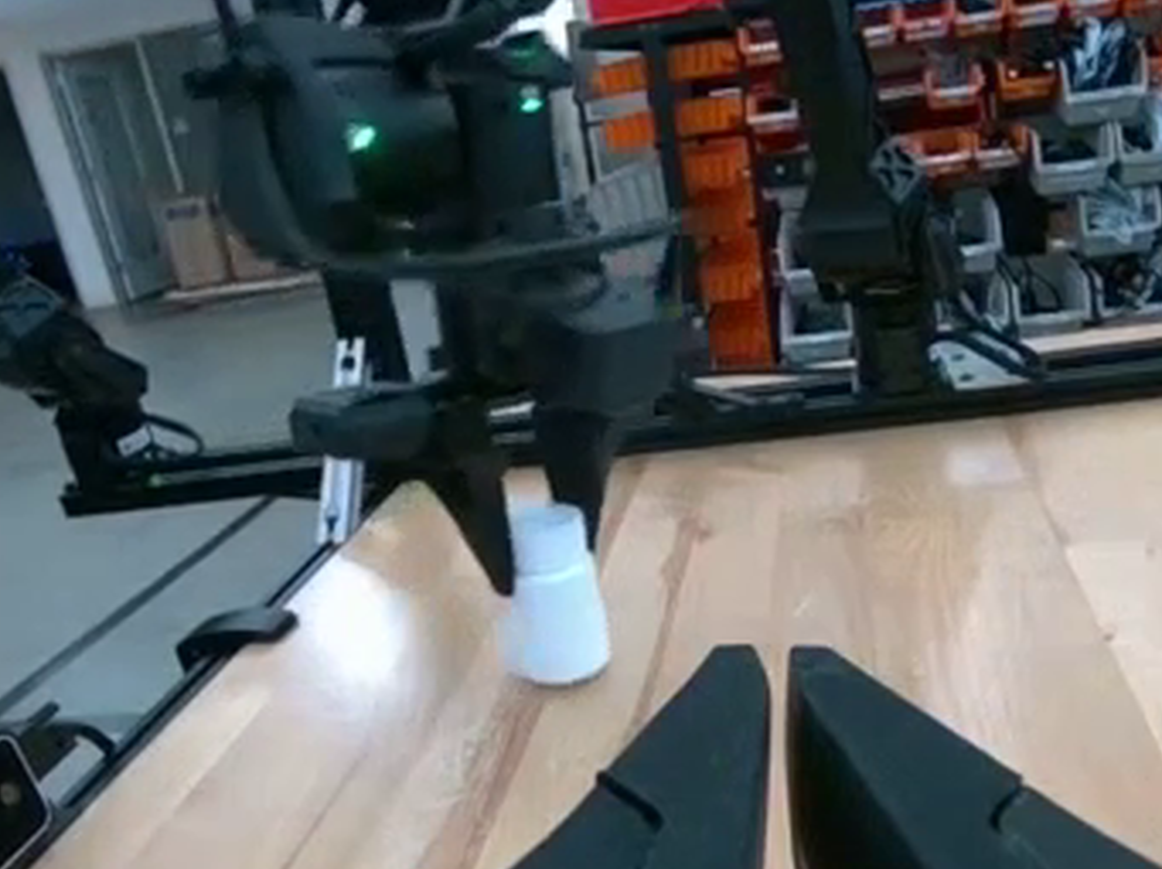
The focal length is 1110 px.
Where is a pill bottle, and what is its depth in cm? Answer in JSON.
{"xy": [560, 615], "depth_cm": 47.7}
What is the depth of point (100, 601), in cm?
275.9
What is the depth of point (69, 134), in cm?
467.1
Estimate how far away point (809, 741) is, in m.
0.090
